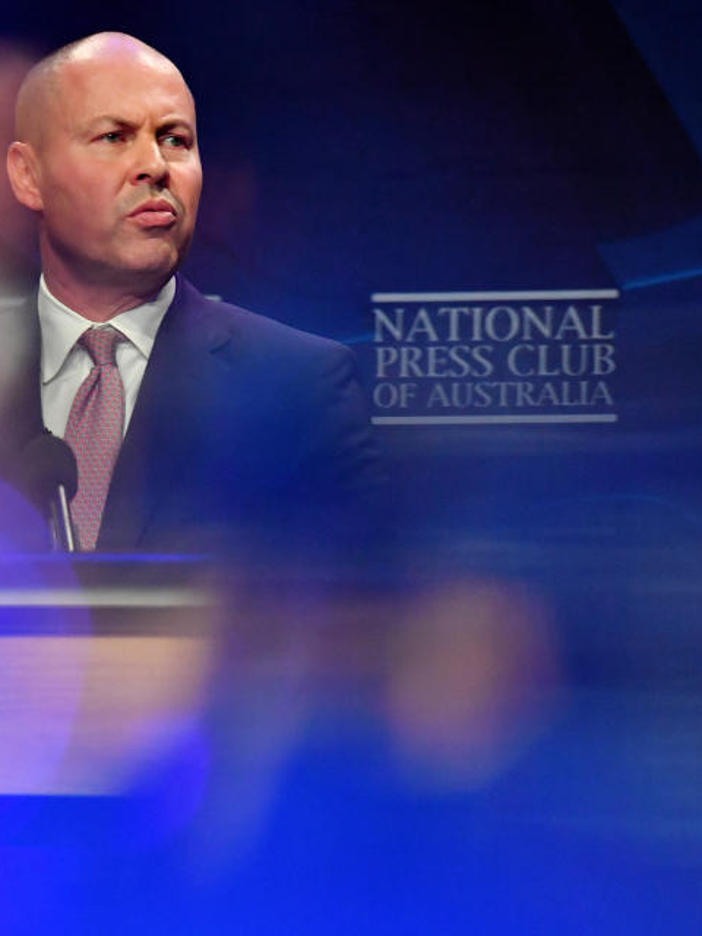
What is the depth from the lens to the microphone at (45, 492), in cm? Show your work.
Edges: (53, 435), (55, 549)
Real span across the view ≈ 9.7 cm
Span in the image = sqrt((55 - 53)^2 + (549 - 435)^2) = 114 px
Focal length ≈ 10150 px
Distance = focal length * real span / span in the image = 10150 * 9.7 / 114 = 863.6 cm
